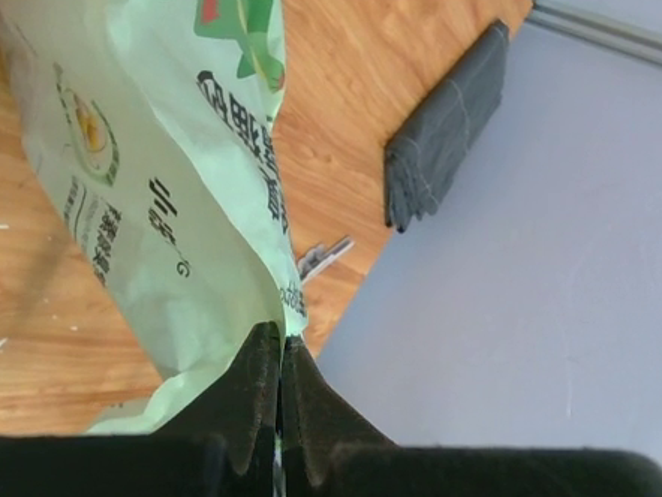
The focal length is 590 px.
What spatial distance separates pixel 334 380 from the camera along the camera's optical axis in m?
0.93

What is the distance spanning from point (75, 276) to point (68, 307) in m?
0.03

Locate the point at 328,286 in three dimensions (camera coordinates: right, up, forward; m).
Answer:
(-0.004, -0.053, 0.806)

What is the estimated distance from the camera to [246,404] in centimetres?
9.2

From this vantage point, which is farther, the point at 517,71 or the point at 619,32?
the point at 517,71

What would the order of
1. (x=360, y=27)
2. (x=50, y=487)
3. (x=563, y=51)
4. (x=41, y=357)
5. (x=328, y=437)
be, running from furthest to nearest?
(x=563, y=51)
(x=360, y=27)
(x=41, y=357)
(x=328, y=437)
(x=50, y=487)

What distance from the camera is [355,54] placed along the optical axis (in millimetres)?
582

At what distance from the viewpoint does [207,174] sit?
0.534 feet

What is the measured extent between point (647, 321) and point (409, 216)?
0.33 m

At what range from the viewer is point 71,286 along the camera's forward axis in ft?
1.45

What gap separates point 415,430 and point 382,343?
5.39 inches

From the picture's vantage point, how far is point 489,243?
87.6 centimetres

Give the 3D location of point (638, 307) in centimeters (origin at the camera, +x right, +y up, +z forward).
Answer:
(39.7, -7.7, 78.4)

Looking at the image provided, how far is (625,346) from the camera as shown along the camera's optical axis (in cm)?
78.2

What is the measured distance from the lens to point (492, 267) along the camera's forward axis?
867mm

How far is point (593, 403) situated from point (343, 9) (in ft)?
1.93

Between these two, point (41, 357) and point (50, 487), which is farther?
point (41, 357)

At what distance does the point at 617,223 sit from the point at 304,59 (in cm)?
51.6

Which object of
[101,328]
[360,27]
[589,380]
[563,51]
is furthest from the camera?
[563,51]

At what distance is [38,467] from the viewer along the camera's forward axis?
32mm

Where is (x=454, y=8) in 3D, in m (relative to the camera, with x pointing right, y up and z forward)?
(0.139, 0.273, 0.686)

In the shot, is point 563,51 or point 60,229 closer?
point 60,229

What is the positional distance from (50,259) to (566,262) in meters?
0.67
